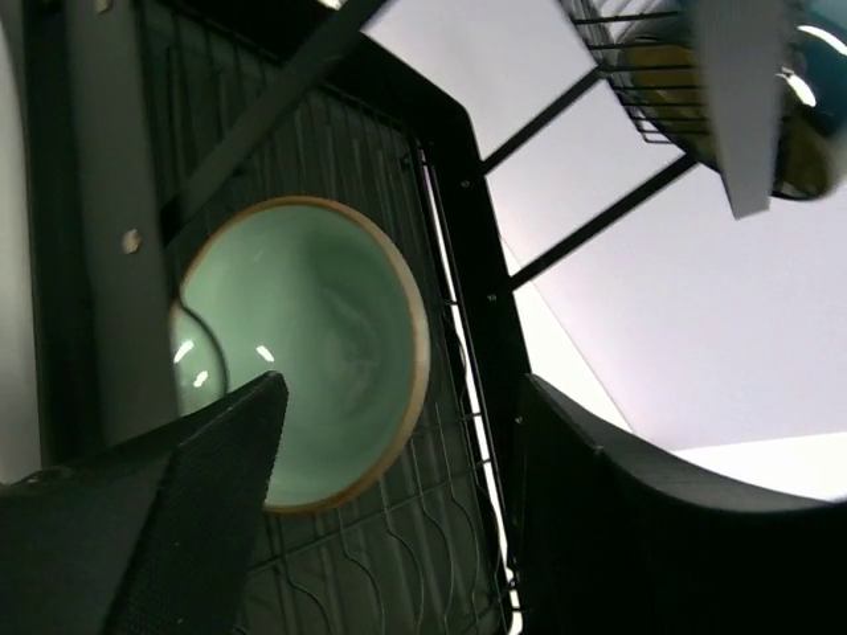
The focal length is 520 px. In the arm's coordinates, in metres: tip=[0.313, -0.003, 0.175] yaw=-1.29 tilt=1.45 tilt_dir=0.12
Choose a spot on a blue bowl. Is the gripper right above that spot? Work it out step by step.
Blue bowl: pixel (813, 139)
Spot straight below the gripper: (156, 445)
Gap right in the image ≈ 0.107 m
Gap up in the image ≈ 0.112 m
Image right, in the arm's axes = (cos(yaw), sin(yaw)) = (cos(-1.29), sin(-1.29)) = (0.277, -0.961)
Image up, in the arm's axes = (-sin(yaw), cos(yaw)) = (0.961, 0.277)
Move = gap right * image right + gap up * image up = 0.107 * (0.277, -0.961) + 0.112 * (0.961, 0.277) = (0.137, -0.072) m
New position = tip + move = (0.313, -0.003) + (0.137, -0.072) = (0.450, -0.075) m
Length of the move = sqrt(0.137^2 + (-0.072)^2) = 0.155 m
Lined up (within 0.02 m)? 0.155 >= 0.02, so no
